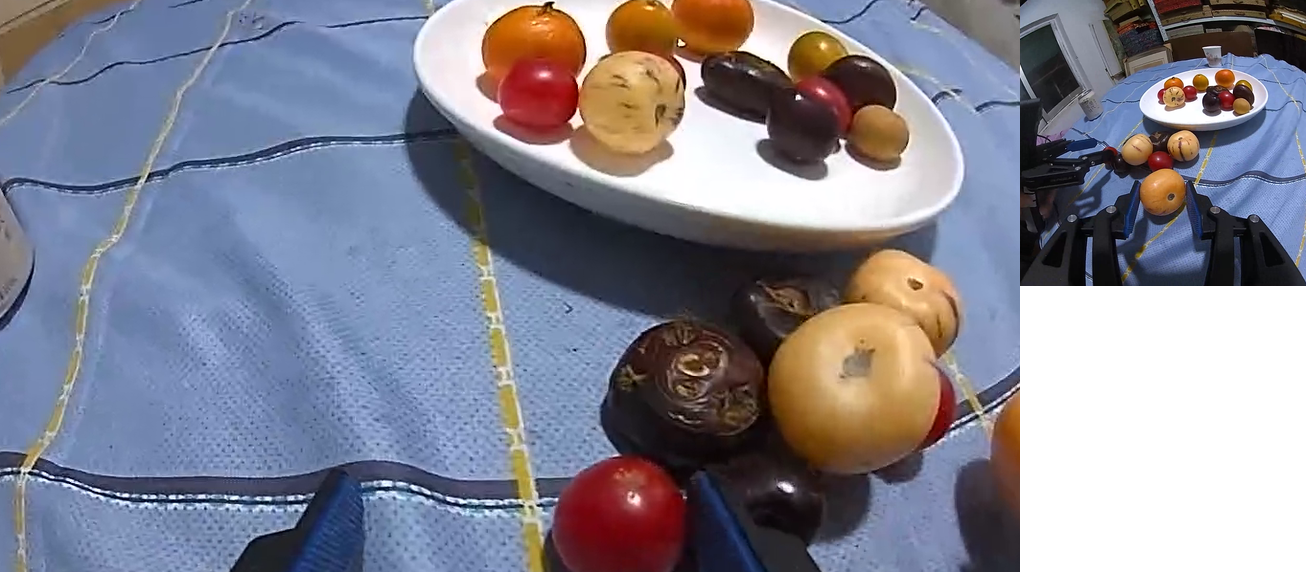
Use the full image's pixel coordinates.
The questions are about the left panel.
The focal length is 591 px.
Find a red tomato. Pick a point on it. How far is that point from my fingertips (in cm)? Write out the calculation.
Where the fingertips would meet: pixel (520, 487), depth ~ 13.1 cm
Red tomato: pixel (621, 523), depth ~ 11.2 cm
Ahead = object depth - fingertip depth = 11.2 - 13.1 = -1.9 cm
Right of the fingertips ~ 2.0 cm
Down from the fingertips ~ 0.3 cm
Distance = sqrt(ahead**2 + right**2 + down**2) = sqrt((-1.9)**2 + 2.0**2 + 0.3**2) = 2.8 cm
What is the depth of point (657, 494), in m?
0.12
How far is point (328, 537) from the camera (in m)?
0.10
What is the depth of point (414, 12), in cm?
35.9
